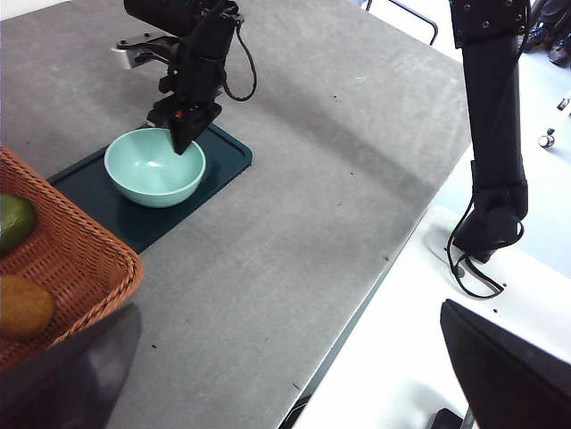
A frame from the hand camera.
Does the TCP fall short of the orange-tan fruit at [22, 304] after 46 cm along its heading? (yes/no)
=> no
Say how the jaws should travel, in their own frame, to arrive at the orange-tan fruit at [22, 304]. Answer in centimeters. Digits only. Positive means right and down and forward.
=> (-25.6, 14.2, 22.6)
